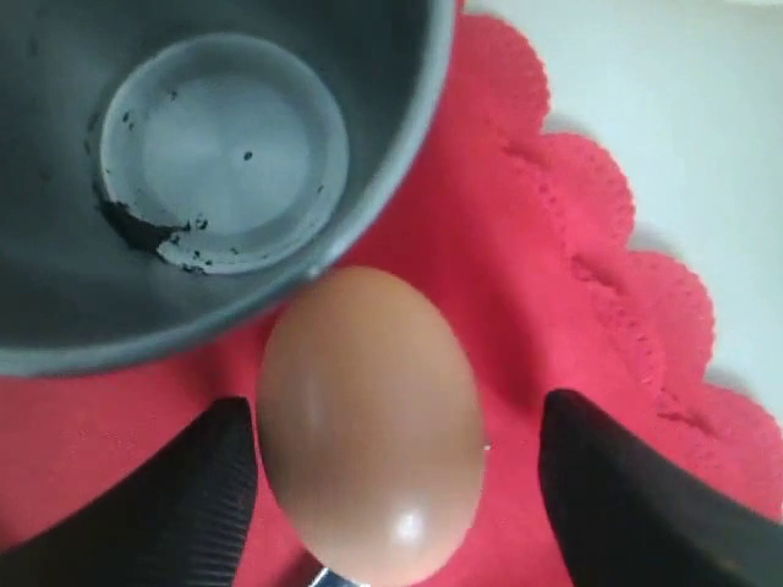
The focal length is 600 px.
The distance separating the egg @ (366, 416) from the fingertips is 25 millimetres.
